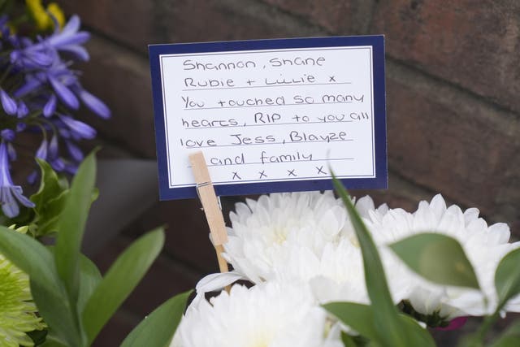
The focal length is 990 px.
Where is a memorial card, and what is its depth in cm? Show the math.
Pixel: (271, 114)
Endpoints: (154, 115), (383, 112)
Size in the image = sqrt((383 - 154)^2 + (115 - 112)^2) = 229 px
Real size: about 10.4 cm
Distance from the camera = focal length * real size / size in the image = 990 * 10.4 / 229 = 45.0 cm
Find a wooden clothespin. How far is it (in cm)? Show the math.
Pixel: (210, 206)
Endpoints: (196, 153), (227, 289)
Size in the image = sqrt((227 - 196)^2 + (289 - 153)^2) = 139 px
Real size: about 6.4 cm
Distance from the camera = focal length * real size / size in the image = 990 * 6.4 / 139 = 45.6 cm
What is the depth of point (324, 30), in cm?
57.4
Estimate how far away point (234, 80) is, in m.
0.447
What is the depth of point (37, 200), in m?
0.484
